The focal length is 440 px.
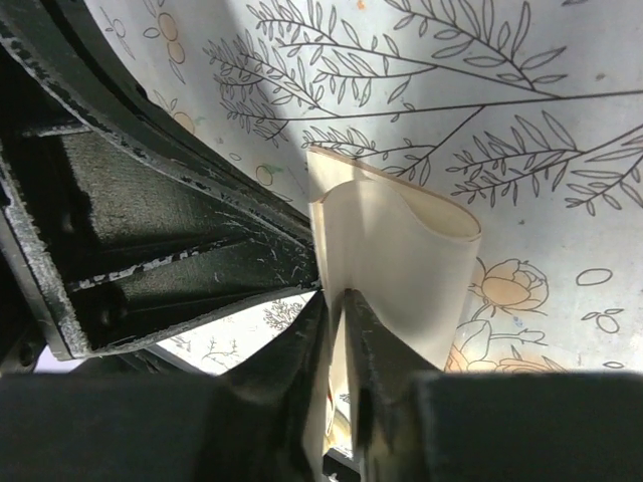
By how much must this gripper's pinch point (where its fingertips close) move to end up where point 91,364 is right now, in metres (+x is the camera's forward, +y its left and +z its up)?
(0.314, 0.247, -0.110)

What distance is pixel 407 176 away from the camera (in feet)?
0.39

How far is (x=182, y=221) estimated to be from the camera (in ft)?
0.41

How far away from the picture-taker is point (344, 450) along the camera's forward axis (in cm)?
24.5

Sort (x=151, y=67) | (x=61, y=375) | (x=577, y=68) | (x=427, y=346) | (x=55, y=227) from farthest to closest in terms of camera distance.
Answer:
1. (x=151, y=67)
2. (x=427, y=346)
3. (x=55, y=227)
4. (x=577, y=68)
5. (x=61, y=375)

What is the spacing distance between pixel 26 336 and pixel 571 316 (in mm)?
139

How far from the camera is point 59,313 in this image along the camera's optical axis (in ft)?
0.38

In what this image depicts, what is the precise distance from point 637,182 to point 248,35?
0.351ft

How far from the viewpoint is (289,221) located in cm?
13.1

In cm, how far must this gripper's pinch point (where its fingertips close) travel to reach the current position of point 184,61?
9.8

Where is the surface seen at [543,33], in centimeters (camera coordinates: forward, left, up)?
(8.1, -4.2, 3.9)

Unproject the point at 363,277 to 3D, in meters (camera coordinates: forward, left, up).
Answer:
(0.133, -0.013, -0.011)

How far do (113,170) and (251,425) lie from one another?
0.09 metres

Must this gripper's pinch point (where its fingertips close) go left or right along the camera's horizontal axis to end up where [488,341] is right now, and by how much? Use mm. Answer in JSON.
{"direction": "right", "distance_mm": 46}

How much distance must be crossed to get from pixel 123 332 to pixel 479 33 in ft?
0.40

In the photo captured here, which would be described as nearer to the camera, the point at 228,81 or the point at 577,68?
the point at 577,68

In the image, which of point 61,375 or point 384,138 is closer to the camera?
point 61,375

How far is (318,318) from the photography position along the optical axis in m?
0.12

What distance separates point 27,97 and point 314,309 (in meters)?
0.09

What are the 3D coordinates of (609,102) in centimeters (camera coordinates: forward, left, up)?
(7.9, -5.4, 2.6)

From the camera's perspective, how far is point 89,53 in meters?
0.12

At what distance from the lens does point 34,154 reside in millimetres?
104

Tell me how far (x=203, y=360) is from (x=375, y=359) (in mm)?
265

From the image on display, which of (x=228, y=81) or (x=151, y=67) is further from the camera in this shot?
(x=151, y=67)

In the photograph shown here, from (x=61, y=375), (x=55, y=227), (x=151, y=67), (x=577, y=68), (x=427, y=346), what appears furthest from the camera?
(x=151, y=67)

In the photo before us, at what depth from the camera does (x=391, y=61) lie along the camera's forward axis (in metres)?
0.10

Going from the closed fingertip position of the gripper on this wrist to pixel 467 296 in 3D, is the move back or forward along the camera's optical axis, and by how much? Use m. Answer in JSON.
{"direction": "back", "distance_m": 0.022}
